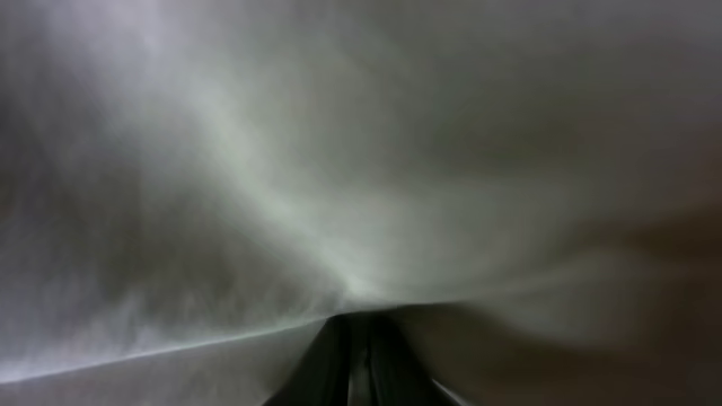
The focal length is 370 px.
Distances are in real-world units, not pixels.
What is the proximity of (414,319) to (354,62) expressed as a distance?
0.07m

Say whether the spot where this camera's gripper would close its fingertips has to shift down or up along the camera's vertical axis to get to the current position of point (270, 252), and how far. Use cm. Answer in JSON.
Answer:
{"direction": "up", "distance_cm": 1.9}

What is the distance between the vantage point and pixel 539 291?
3.98 inches

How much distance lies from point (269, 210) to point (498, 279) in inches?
2.74

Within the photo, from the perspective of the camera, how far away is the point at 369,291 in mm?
109

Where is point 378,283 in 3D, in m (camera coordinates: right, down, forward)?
(0.006, 0.024, 0.108)

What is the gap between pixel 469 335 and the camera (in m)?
0.11

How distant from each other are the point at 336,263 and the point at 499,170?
5.3 centimetres

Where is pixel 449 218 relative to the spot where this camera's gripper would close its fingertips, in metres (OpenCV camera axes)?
(0.026, -0.030, 0.006)

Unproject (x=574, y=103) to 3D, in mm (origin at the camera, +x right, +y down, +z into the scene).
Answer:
(52, -24, 87)

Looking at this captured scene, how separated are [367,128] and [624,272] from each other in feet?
0.25

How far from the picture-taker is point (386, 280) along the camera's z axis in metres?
0.11

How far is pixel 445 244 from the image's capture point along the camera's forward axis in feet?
0.34

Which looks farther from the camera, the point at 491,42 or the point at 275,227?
the point at 275,227

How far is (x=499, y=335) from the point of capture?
0.343ft

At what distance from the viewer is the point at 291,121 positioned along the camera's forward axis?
0.330 feet

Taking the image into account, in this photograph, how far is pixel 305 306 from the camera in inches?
4.56

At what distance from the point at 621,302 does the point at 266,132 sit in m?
0.11

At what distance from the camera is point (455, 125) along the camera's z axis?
0.09 m

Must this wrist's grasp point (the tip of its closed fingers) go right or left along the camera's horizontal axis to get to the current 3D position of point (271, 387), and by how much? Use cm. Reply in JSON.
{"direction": "left", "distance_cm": 2.9}

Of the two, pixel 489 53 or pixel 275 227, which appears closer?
pixel 489 53

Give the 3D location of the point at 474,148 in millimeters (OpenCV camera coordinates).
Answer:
(30, -14, 96)

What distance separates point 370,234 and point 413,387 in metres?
0.05

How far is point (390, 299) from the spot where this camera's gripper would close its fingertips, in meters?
0.02
